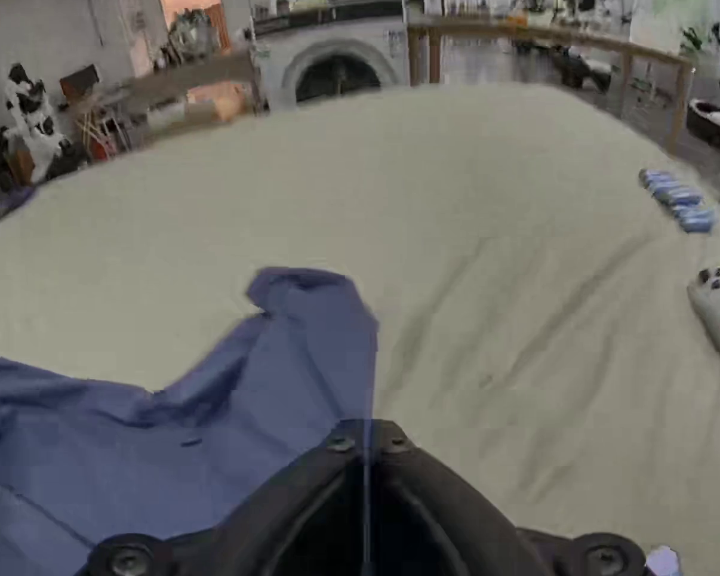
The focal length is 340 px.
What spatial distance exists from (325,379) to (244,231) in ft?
0.821

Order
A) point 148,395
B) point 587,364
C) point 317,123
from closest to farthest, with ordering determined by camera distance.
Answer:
point 587,364 → point 148,395 → point 317,123

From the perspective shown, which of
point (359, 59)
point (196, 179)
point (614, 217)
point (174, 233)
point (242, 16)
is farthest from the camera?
point (242, 16)

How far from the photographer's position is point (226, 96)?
5.686 ft

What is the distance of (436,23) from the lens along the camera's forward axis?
3.417ft

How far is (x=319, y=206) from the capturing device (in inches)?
16.57

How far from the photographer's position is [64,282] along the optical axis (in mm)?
395

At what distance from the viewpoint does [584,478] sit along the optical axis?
0.163 metres

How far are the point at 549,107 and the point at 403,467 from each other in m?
0.847

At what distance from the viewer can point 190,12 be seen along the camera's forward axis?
3.595 feet

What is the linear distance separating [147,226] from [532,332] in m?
0.539

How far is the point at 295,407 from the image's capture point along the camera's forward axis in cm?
20.1

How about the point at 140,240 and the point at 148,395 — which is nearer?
the point at 148,395

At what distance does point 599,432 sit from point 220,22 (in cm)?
685.9

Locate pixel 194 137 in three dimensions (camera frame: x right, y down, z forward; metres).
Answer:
(-0.447, -0.401, 0.787)

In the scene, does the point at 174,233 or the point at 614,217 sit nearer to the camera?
the point at 614,217

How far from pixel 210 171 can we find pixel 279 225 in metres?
0.289

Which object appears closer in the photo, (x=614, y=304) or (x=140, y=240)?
(x=614, y=304)

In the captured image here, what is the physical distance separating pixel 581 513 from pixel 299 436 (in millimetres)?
180

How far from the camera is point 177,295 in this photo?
33.9cm

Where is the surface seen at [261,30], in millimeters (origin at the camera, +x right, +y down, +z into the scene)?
(-380, -977, 1016)

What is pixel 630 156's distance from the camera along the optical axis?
0.448m

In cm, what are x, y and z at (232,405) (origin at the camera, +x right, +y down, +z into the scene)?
(-9.4, 8.7, 23.0)
